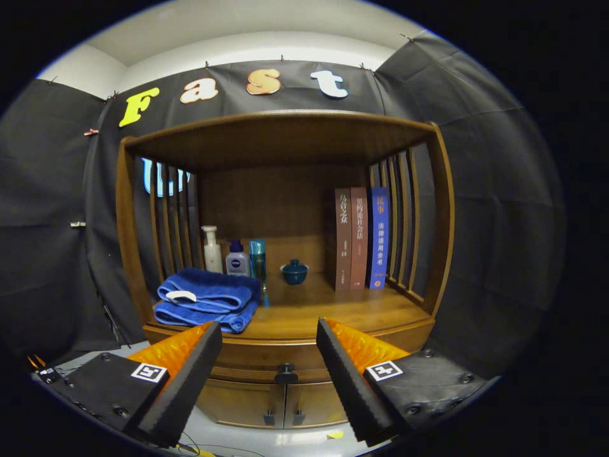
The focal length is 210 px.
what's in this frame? A two-jaw gripper faces a wooden cabinet with an open shelf holding toiletries, folded cloth and upright books, set against black sheeting with colorful letters on it.
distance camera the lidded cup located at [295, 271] 52 cm
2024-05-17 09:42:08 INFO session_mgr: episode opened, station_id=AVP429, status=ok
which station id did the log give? AVP429
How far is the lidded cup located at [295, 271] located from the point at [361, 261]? 17 cm
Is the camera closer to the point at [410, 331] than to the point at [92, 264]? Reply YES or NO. YES
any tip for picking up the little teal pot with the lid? Grip the body gently, keep it upright.
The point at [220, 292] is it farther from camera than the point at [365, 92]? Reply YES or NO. NO
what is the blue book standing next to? It stands to the right of the reddish-brown books on the shelf.
